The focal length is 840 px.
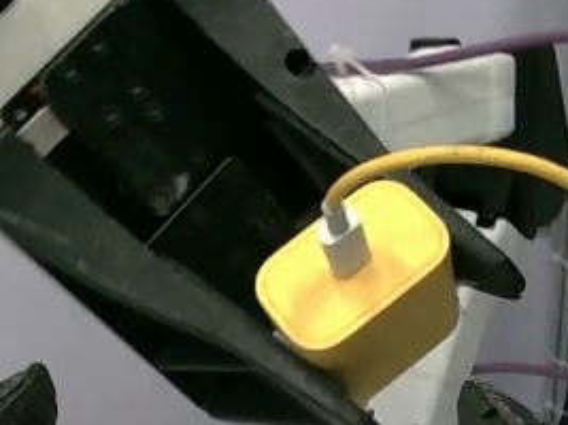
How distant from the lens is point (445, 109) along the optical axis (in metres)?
0.463

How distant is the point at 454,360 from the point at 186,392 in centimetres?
32.5

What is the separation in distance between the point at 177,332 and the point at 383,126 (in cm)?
22.5

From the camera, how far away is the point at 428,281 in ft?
0.588

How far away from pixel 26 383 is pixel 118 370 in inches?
27.27

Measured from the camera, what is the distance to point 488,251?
0.631 ft

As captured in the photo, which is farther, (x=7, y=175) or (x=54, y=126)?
(x=54, y=126)

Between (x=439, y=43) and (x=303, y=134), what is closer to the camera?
(x=303, y=134)

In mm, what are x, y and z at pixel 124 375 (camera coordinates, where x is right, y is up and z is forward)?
(-157, -160, 806)

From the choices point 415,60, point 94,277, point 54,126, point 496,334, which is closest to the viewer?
point 94,277

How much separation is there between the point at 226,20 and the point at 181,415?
665 mm

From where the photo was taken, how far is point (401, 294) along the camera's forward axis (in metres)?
0.177

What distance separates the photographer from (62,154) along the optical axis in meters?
0.227

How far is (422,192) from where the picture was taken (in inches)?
7.83

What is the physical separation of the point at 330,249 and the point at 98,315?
0.270 ft

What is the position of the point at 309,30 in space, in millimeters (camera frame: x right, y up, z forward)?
(23, 161, 764)

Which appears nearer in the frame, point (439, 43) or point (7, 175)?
point (7, 175)

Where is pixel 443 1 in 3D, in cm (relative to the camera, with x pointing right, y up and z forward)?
(14.4, 18.9, 77.1)

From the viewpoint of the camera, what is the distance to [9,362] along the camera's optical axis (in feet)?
2.579

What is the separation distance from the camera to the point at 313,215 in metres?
0.257

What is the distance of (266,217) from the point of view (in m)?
0.250

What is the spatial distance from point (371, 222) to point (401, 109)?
0.257 meters

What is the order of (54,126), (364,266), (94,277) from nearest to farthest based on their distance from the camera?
(364,266), (94,277), (54,126)
